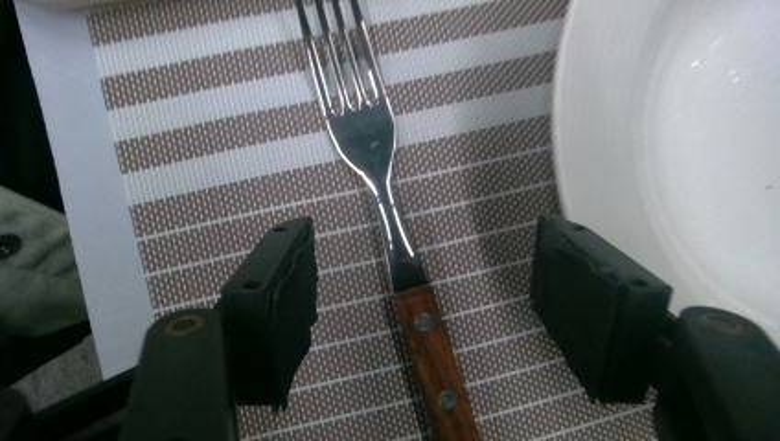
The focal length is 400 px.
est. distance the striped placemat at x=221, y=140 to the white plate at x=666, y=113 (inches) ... 6.2
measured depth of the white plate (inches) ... 5.5
